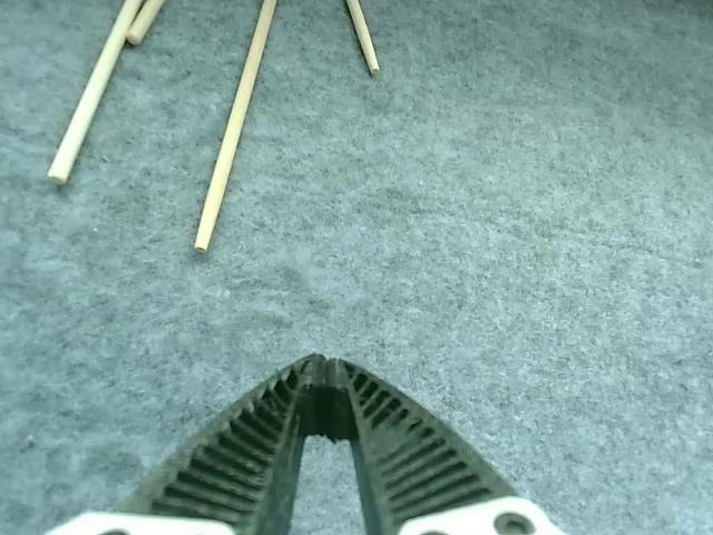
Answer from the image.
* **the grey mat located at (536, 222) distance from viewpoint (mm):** 229
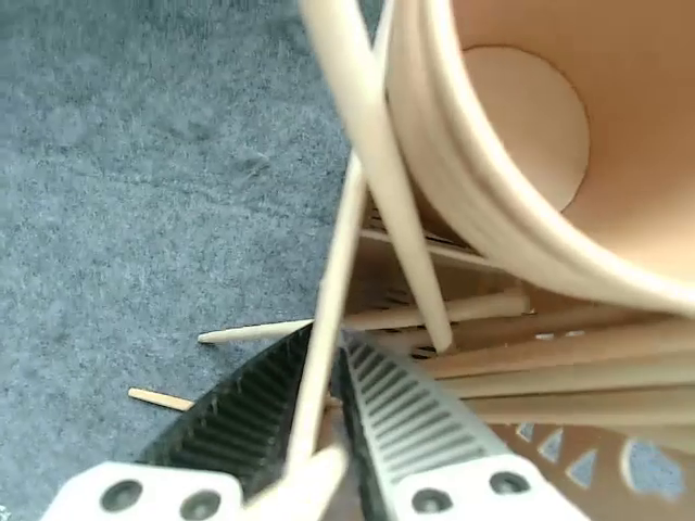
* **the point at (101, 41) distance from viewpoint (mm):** 248
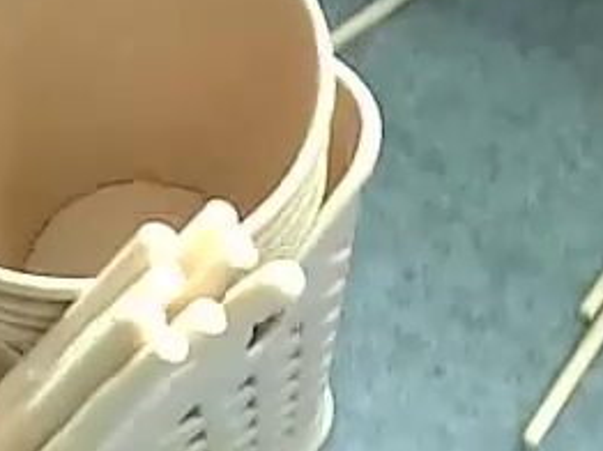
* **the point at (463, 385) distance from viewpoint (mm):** 353
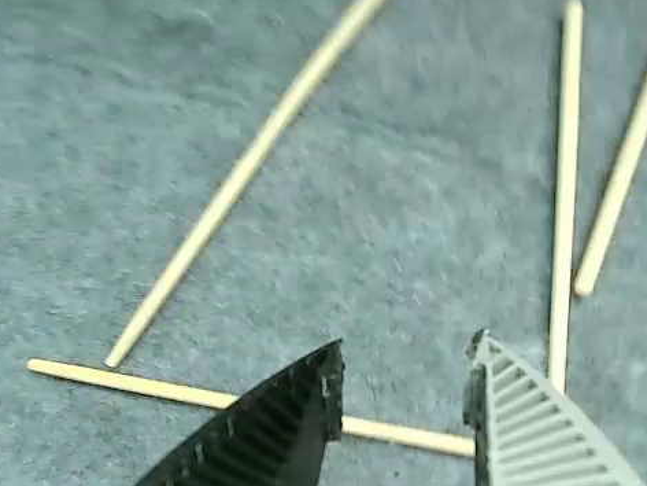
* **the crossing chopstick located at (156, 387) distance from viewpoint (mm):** 225
